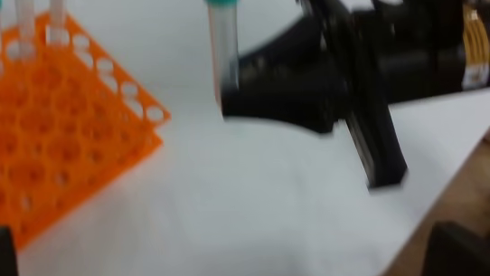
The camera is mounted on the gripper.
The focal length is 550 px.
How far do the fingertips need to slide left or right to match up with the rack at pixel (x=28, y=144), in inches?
6.0 inches left
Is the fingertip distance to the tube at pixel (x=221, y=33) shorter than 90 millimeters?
no
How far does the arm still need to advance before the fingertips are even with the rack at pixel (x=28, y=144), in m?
0.326 meters
